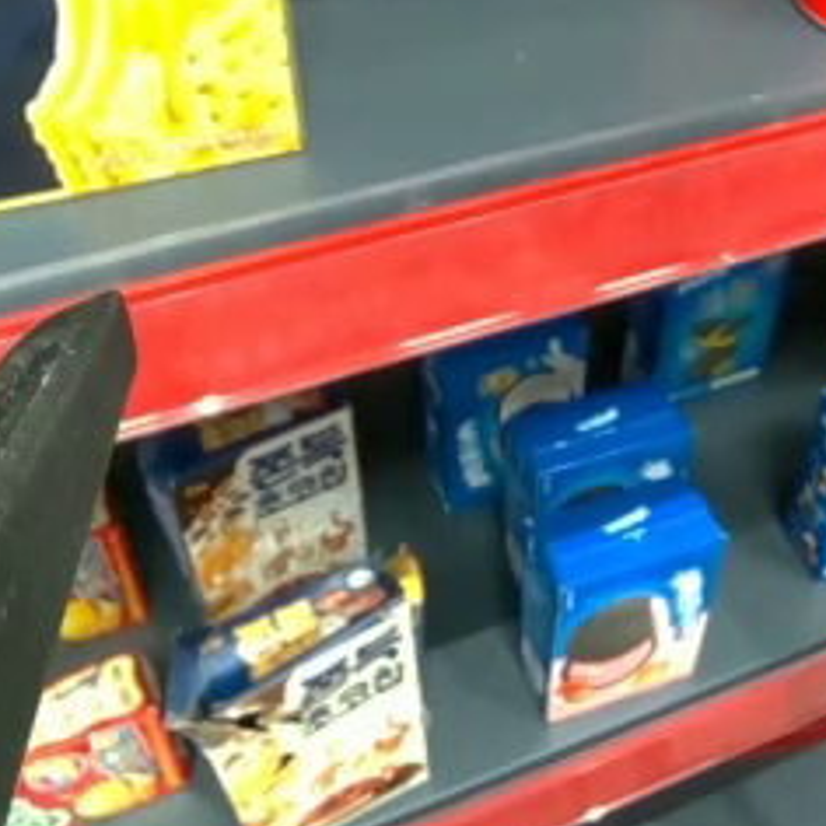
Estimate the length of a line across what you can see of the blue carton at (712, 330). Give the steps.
Physical span ~ 11.3 cm
Edges: (626, 356), (777, 312)
Span in the image = sqrt((777 - 626)**2 + (356 - 312)**2) = 157 px
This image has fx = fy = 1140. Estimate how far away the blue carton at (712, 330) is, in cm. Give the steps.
Distance from the camera = focal length * physical span / span in the image = 1140 * 11.3 / 157 = 82.1 cm
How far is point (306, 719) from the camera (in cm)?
54.7
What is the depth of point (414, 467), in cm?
75.4
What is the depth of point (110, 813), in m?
0.594
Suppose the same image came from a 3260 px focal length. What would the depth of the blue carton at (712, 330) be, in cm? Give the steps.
Distance from the camera = focal length * physical span / span in the image = 3260 * 11.3 / 157 = 234.6 cm
